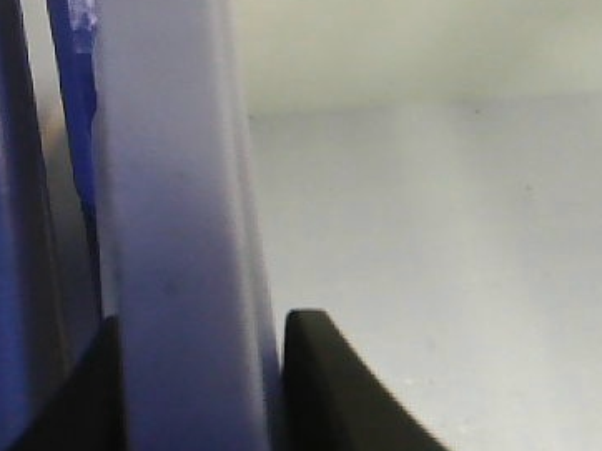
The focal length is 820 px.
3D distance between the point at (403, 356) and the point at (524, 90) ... 5.0 inches
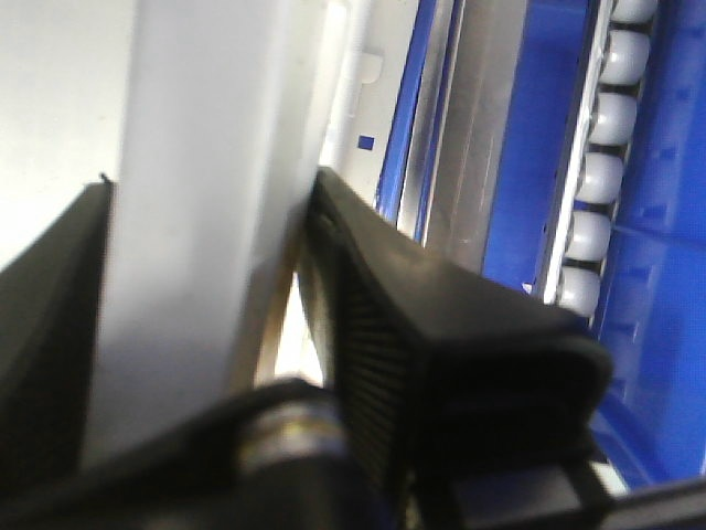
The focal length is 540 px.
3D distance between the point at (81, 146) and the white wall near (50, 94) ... 1.1 inches
